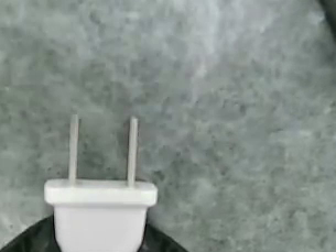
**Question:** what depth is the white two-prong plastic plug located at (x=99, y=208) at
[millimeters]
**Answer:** ~104mm

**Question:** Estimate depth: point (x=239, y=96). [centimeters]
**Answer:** ~11.5cm

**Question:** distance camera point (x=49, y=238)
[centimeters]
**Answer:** ~10.6cm

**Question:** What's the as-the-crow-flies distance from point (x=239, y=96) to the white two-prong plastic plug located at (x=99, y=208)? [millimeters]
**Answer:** ~41mm

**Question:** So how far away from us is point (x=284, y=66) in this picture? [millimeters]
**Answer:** ~115mm

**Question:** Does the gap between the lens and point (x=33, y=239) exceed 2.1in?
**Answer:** yes

